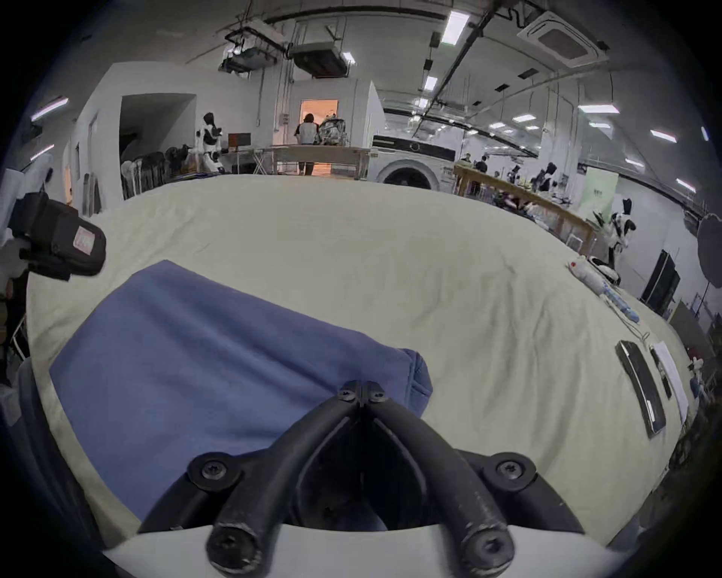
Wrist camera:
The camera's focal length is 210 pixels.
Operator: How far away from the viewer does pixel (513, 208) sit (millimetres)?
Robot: 4807 millimeters.
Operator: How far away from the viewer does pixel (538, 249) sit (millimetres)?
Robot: 424 millimeters.
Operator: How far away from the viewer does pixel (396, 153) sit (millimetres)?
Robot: 1243 millimeters.
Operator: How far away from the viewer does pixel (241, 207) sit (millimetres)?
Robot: 406 millimeters.
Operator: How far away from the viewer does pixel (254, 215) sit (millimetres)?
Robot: 363 millimeters.
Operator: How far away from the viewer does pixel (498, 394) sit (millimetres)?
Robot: 124 millimeters.
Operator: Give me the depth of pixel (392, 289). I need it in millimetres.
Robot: 216 millimeters.
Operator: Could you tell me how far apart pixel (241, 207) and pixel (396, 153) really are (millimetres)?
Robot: 1221 millimeters.
